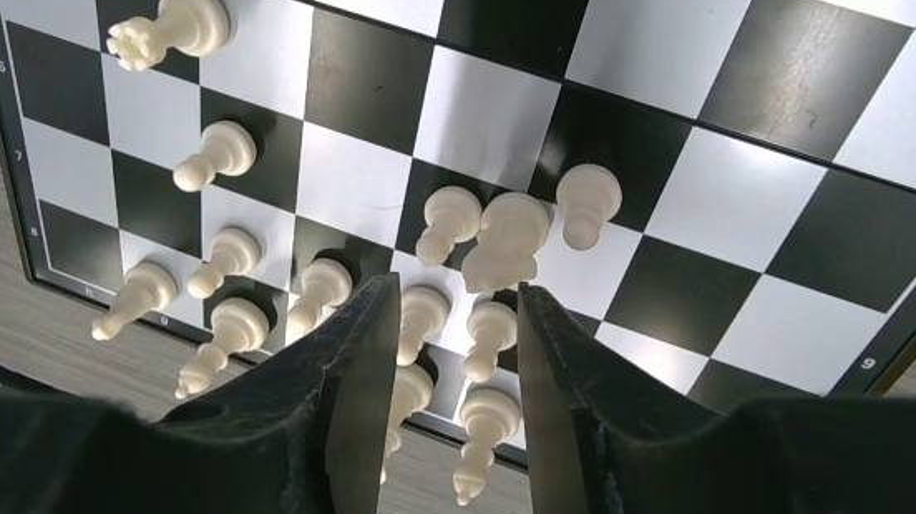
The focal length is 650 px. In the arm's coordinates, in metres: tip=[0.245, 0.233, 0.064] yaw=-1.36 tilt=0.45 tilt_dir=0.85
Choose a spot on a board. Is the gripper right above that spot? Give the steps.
Board: at (735, 15)
Going straight down, the gripper lands at: (464, 278)
Error right in the picture ≈ 0.051 m
Error up in the picture ≈ 0.060 m
Picture right, in the arm's axes = (cos(yaw), sin(yaw)) = (cos(-1.36), sin(-1.36)) = (0.209, -0.978)
Picture up, in the arm's axes = (-sin(yaw), cos(yaw)) = (0.978, 0.209)
Move = error right · picture right + error up · picture up = 0.051 · (0.209, -0.978) + 0.060 · (0.978, 0.209) = (0.069, -0.037) m
New position = tip + move = (0.245, 0.233) + (0.069, -0.037) = (0.314, 0.196) m
Distance to move = √(0.069² + (-0.037)²) = 0.078 m
Lined up (within 0.02 m)? 0.078 ≥ 0.02, so no
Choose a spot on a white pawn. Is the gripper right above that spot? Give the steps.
White pawn: at (150, 289)
Going straight down, the gripper lands at: (464, 278)
Error right in the picture ≈ -0.114 m
Error up in the picture ≈ -0.038 m
Picture right, in the arm's axes = (cos(yaw), sin(yaw)) = (cos(-1.36), sin(-1.36)) = (0.209, -0.978)
Picture up, in the arm's axes = (-sin(yaw), cos(yaw)) = (0.978, 0.209)
Move = error right · picture right + error up · picture up = -0.114 · (0.209, -0.978) + (-0.038) · (0.978, 0.209) = (-0.061, 0.104) m
New position = tip + move = (0.245, 0.233) + (-0.061, 0.104) = (0.184, 0.337) m
Distance to move = √((-0.061)² + 0.104²) = 0.121 m
Lined up (within 0.02 m)? 0.121 ≥ 0.02, so no
